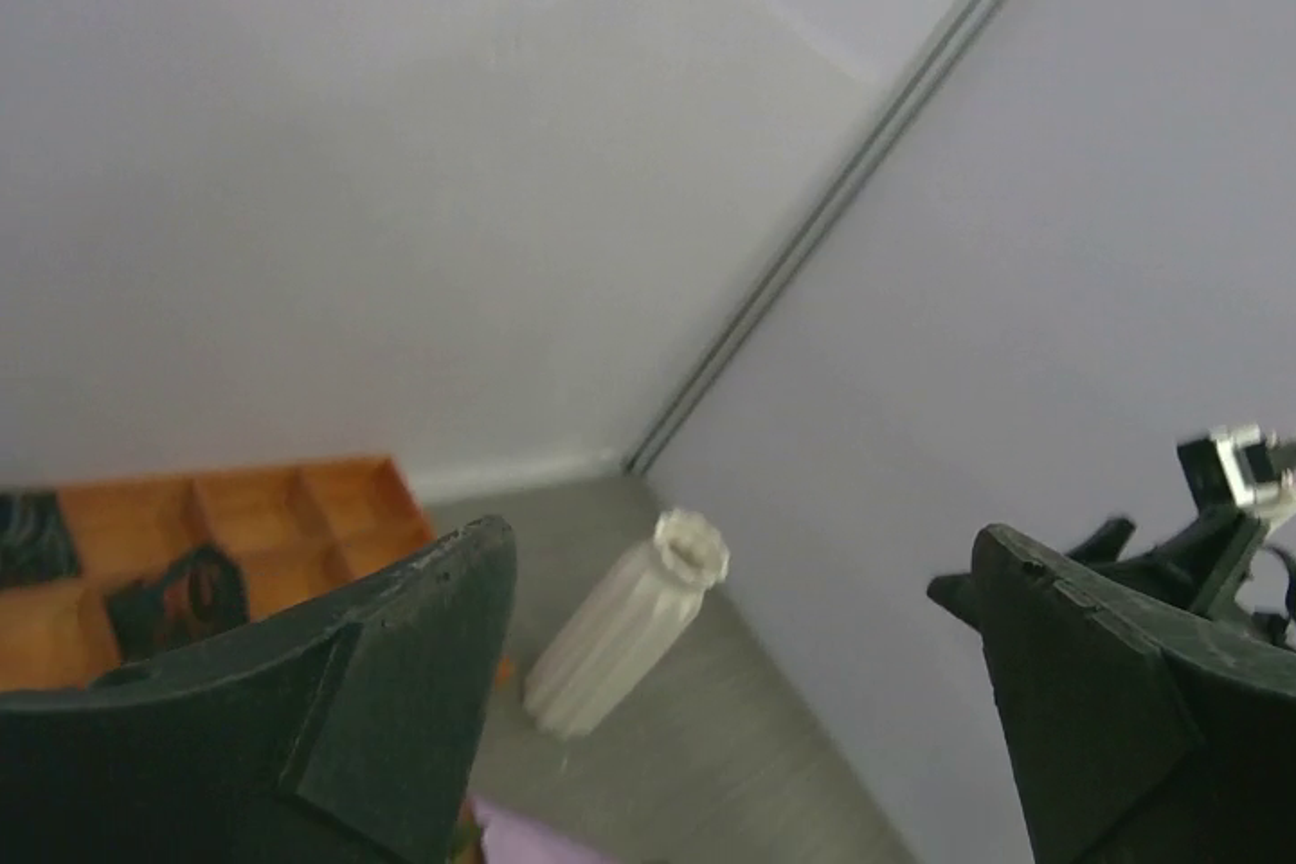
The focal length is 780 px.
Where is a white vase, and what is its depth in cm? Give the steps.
Pixel: (629, 621)
Endpoints: (590, 596), (661, 655)
Size in the image = √((661 - 590)² + (655 - 596)²) = 92 px
Real size ≈ 7.7 cm
Depth = focal length × real size / size in the image = 780 × 7.7 / 92 = 65.3 cm
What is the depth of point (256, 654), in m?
0.079
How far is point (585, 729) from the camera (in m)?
0.719
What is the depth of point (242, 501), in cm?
66.9
